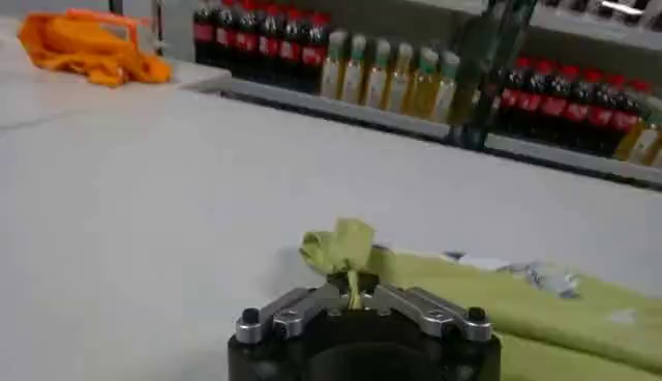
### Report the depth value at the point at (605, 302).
26.7 cm

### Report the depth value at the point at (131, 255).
22.2 cm

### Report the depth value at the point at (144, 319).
18.2 cm

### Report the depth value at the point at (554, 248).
34.2 cm

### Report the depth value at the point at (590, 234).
39.0 cm

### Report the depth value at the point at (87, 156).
33.0 cm

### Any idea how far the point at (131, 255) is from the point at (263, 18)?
100.9 cm

